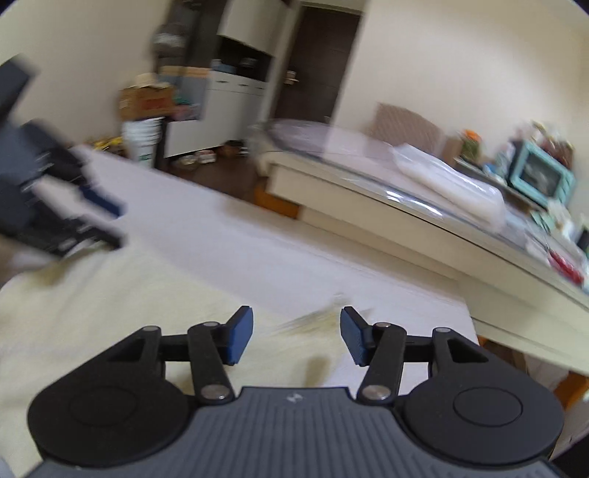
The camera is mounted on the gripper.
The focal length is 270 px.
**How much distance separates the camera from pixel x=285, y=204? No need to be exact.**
374 mm

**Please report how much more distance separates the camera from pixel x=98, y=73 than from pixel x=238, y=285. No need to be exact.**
1004 mm

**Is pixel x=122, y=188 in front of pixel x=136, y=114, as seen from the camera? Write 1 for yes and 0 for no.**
1

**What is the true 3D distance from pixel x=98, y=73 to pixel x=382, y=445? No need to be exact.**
2243 mm

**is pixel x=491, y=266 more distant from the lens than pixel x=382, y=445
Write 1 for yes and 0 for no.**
1

